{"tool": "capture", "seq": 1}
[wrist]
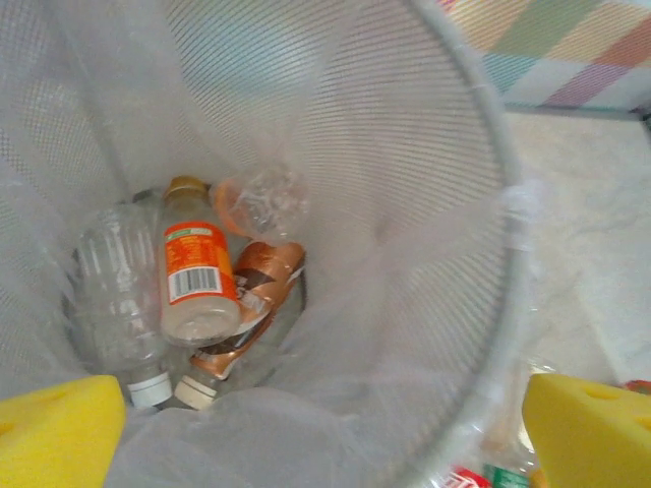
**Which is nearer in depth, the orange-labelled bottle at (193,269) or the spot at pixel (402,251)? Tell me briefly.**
Closer: the spot at pixel (402,251)

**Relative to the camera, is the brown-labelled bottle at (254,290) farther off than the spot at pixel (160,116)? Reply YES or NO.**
YES

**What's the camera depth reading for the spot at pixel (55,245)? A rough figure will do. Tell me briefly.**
30 centimeters or so.

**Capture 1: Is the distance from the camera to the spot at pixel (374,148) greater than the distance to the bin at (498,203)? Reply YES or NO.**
YES

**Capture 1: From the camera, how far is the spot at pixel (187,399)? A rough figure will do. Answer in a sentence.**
I'd say 34 centimeters.

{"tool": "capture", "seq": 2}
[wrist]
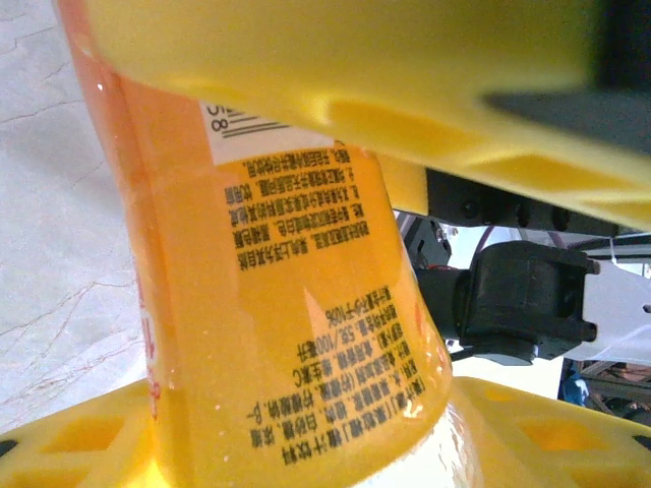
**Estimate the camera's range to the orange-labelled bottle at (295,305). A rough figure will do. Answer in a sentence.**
Its depth is about 6 centimeters.

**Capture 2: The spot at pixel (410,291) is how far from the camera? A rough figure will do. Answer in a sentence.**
It's 7 centimeters away.

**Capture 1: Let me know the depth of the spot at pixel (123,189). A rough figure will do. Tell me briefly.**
Estimated at 36 centimeters.

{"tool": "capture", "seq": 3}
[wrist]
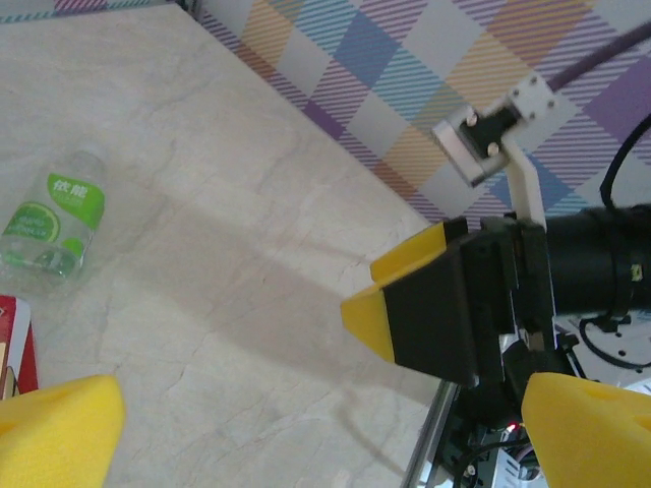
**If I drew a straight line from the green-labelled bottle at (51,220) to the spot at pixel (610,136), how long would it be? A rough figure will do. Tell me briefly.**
About 68 centimeters apart.

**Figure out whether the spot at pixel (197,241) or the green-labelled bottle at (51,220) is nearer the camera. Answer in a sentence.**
The green-labelled bottle at (51,220) is in front.

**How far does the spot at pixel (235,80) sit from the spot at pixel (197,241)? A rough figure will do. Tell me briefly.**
Looks like 33 centimeters.

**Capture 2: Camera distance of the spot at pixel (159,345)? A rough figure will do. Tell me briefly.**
6 centimeters or so.

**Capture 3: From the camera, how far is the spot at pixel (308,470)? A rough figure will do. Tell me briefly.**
37 centimeters, roughly.

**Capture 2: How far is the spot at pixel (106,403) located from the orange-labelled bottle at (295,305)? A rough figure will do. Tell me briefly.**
Approximately 5 centimeters.

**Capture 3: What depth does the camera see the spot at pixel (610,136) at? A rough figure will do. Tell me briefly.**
55 centimeters or so.

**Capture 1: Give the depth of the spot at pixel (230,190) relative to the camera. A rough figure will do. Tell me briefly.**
36 centimeters.

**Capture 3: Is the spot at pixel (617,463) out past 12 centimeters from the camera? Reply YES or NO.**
NO

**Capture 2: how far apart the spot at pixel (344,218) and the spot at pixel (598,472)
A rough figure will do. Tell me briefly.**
~5 centimeters

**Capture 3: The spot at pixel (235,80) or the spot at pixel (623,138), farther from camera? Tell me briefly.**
Looks like the spot at pixel (235,80).

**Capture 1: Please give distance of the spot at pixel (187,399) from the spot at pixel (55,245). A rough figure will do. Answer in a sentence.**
The distance is about 16 centimeters.

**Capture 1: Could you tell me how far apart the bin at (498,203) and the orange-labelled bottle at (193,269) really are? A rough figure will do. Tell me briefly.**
Close to 23 centimeters.

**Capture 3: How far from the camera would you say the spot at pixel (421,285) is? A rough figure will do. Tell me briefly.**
Estimated at 17 centimeters.

